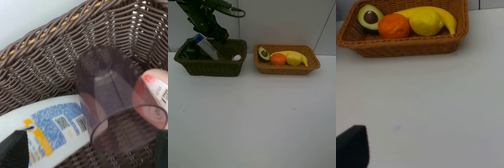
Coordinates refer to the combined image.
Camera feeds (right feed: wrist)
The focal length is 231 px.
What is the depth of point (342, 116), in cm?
45.8
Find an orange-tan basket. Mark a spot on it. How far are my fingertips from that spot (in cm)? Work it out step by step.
Where the fingertips would meet: pixel (462, 136), depth ≈ 12.0 cm
Orange-tan basket: pixel (408, 46), depth ≈ 51.4 cm
Forward = object depth - fingertip depth = 51.4 - 12.0 = 39.4 cm
Right of the fingertips ≈ -10.4 cm
Down from the fingertips ≈ -9.8 cm
Distance = √(forward² + right² + down²) = √(39.4² + (-10.4)² + (-9.8)²) = 41.9 cm
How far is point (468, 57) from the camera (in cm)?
54.2
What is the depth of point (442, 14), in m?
0.574
